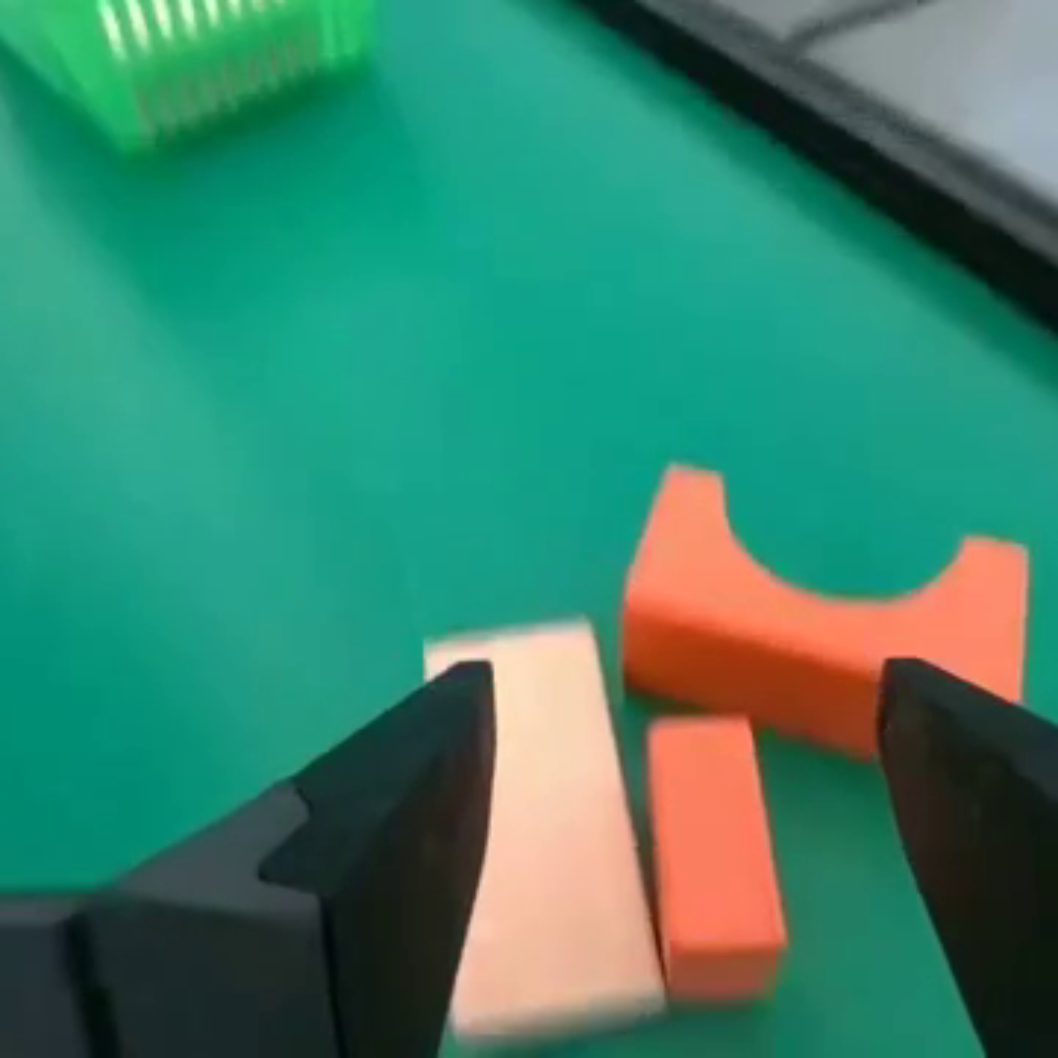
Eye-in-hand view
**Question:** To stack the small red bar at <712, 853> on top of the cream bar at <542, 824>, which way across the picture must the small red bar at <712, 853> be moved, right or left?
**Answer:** Left

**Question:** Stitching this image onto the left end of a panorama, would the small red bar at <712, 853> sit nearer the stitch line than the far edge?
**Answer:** Yes

